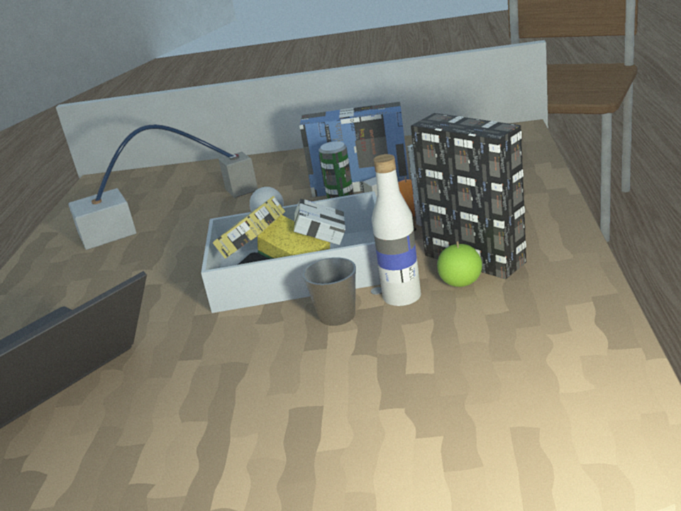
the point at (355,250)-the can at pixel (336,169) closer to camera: the point at (355,250)
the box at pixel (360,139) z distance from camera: 1.55 metres
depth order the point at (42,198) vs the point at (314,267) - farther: the point at (42,198)
